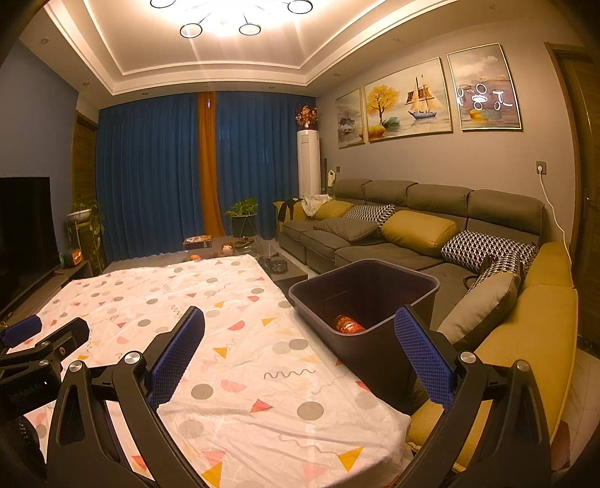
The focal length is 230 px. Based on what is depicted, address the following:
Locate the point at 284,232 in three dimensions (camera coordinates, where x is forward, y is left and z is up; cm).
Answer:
(284.8, 17.2, 16.4)

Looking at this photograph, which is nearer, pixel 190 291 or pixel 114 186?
pixel 190 291

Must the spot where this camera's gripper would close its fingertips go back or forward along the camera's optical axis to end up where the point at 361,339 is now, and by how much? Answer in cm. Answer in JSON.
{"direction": "forward", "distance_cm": 16.0}

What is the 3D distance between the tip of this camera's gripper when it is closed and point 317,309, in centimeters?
40.2

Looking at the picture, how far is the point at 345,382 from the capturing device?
27.5 cm

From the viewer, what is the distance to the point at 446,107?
1.499m

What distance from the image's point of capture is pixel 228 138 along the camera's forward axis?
3.111m

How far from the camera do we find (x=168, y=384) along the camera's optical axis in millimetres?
67

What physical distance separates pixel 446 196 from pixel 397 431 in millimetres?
1865

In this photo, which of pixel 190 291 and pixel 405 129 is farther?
pixel 405 129

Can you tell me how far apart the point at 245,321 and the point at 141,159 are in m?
3.394

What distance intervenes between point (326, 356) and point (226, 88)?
3707 millimetres

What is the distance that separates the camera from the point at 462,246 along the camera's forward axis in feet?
4.003

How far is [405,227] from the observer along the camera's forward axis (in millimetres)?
1712

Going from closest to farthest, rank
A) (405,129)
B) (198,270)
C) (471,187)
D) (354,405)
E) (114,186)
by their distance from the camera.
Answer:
(354,405)
(198,270)
(471,187)
(405,129)
(114,186)

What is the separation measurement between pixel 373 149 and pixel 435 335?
287.0cm

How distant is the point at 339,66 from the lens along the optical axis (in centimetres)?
231.7

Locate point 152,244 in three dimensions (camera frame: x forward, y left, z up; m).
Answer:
(2.937, 2.161, 0.014)

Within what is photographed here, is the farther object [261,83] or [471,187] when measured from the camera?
[261,83]

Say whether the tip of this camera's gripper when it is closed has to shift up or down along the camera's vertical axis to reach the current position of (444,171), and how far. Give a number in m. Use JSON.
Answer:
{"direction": "up", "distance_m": 0.707}

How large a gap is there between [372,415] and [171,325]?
15.67 inches

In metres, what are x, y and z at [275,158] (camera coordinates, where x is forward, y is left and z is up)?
(3.472, 0.362, 1.365)

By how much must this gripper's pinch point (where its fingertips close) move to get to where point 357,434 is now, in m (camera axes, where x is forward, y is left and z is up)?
(0.060, -0.065, -0.174)

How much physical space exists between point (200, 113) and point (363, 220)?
2.813 metres

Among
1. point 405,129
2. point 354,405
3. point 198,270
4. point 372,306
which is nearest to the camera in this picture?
point 354,405

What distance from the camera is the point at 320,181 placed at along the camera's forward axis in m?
3.543

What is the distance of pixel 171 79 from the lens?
2.207 metres
